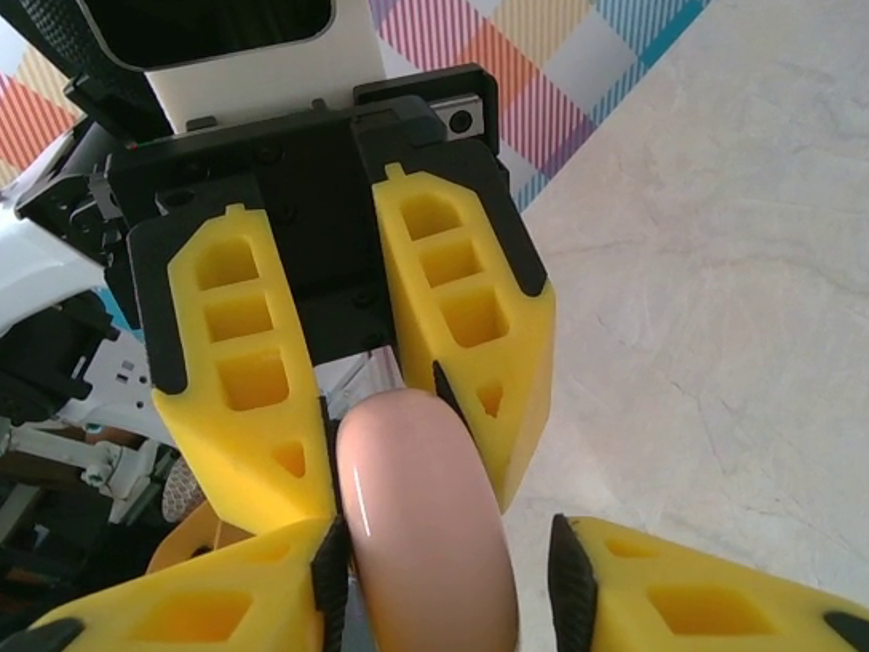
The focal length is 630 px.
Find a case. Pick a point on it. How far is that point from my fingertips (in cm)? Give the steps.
Where the fingertips would meet: at (446, 550), depth ≈ 9.3 cm
Case: at (420, 544), depth ≈ 7.7 cm
Forward = object depth - fingertip depth = 7.7 - 9.3 = -1.6 cm
Right of the fingertips ≈ -0.3 cm
Down from the fingertips ≈ -0.7 cm
Straight-line distance = sqrt(forward^2 + right^2 + down^2) = sqrt((-1.6)^2 + (-0.3)^2 + (-0.7)^2) = 1.8 cm
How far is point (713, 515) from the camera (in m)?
0.399
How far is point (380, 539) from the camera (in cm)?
7.9
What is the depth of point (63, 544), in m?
3.179
